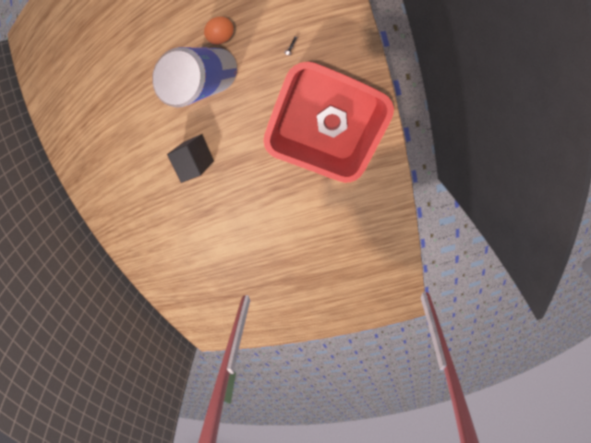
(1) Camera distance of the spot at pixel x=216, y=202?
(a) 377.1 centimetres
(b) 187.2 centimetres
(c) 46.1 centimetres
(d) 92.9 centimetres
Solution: c
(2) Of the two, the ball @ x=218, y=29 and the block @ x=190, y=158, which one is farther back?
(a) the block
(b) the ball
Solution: a
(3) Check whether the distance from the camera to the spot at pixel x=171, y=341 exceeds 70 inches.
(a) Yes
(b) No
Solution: b
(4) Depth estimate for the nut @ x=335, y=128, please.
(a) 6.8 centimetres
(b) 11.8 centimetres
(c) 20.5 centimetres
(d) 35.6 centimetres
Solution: d
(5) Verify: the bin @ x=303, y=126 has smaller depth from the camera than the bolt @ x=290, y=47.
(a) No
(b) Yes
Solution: a
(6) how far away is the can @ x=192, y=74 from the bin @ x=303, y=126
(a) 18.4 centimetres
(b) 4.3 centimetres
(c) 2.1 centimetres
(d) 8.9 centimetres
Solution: a
